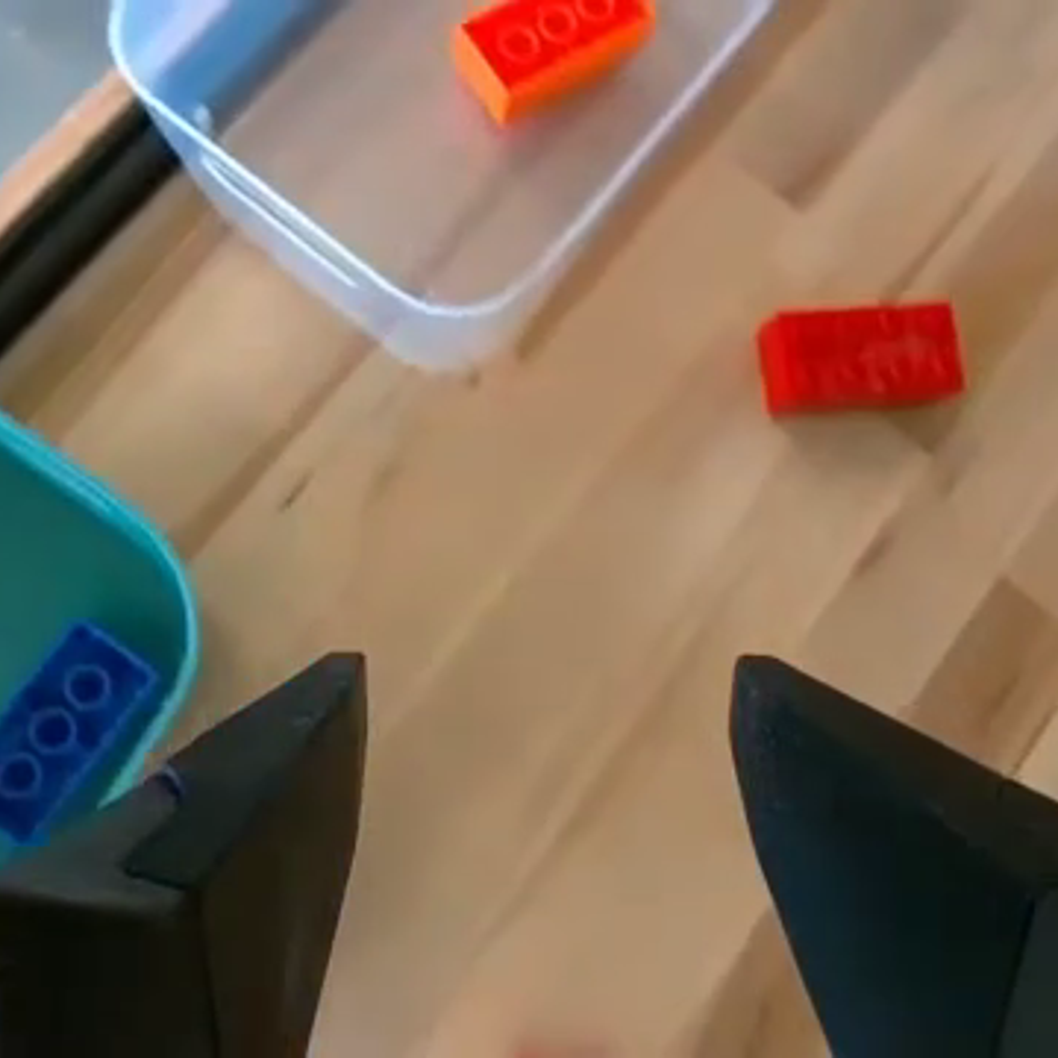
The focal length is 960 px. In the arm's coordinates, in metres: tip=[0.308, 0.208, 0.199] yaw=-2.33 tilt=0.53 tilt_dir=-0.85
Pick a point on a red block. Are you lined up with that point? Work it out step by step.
Red block: pixel (847, 357)
Spot straight below the gripper: (478, 709)
Gap right in the picture ~ 0.127 m
Gap up in the picture ~ 0.119 m
Picture right, in the arm's axes = (cos(yaw), sin(yaw)) = (cos(-2.33), sin(-2.33)) = (-0.688, -0.725)
Picture up, in the arm's axes = (-sin(yaw), cos(yaw)) = (0.725, -0.688)
Move = gap right * picture right + gap up * picture up = 0.127 * (-0.688, -0.725) + 0.119 * (0.725, -0.688) = (-0.001, -0.174) m
Goal = tip + move = (0.308, 0.208) + (-0.001, -0.174) = (0.307, 0.034) m
Length of the move = sqrt((-0.001)**2 + (-0.174)**2) = 0.174 m
Lined up (within 0.02 m)? 0.174 >= 0.02, so no
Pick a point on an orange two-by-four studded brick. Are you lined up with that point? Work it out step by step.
Orange two-by-four studded brick: pixel (536, 45)
Spot straight below the gripper: (478, 709)
Gap right in the picture ~ 0.019 m
Gap up in the picture ~ 0.227 m
Picture right, in the arm's axes = (cos(yaw), sin(yaw)) = (cos(-2.33), sin(-2.33)) = (-0.688, -0.725)
Picture up, in the arm's axes = (-sin(yaw), cos(yaw)) = (0.725, -0.688)
Move = gap right * picture right + gap up * picture up = 0.019 * (-0.688, -0.725) + 0.227 * (0.725, -0.688) = (0.152, -0.170) m
Goal = tip + move = (0.308, 0.208) + (0.152, -0.170) = (0.460, 0.038) m
Length of the move = sqrt(0.152**2 + (-0.170)**2) = 0.228 m
Lined up (within 0.02 m)? 0.228 >= 0.02, so no
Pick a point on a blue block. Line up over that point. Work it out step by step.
Blue block: pixel (72, 709)
Spot straight below the gripper: (478, 709)
Gap right in the picture ~ -0.126 m
Gap up in the picture ~ -0.001 m
Picture right, in the arm's axes = (cos(yaw), sin(yaw)) = (cos(-2.33), sin(-2.33)) = (-0.688, -0.725)
Picture up, in the arm's axes = (-sin(yaw), cos(yaw)) = (0.725, -0.688)
Move = gap right * picture right + gap up * picture up = -0.126 * (-0.688, -0.725) + (-0.001) * (0.725, -0.688) = (0.086, 0.092) m
Goal = tip + move = (0.308, 0.208) + (0.086, 0.092) = (0.394, 0.300) m
Length of the move = sqrt(0.086**2 + 0.092**2) = 0.126 m
Lined up to begin with (within 0.02 m)? 0.126 >= 0.02, so no
